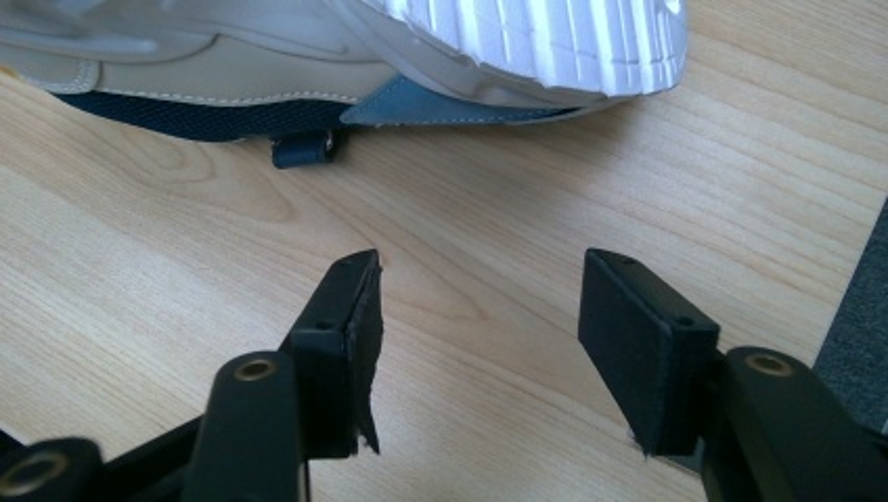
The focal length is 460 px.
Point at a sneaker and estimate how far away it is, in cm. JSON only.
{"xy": [204, 70], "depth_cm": 11.1}
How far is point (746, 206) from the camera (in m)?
0.16
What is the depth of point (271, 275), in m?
0.17
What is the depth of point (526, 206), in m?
0.16
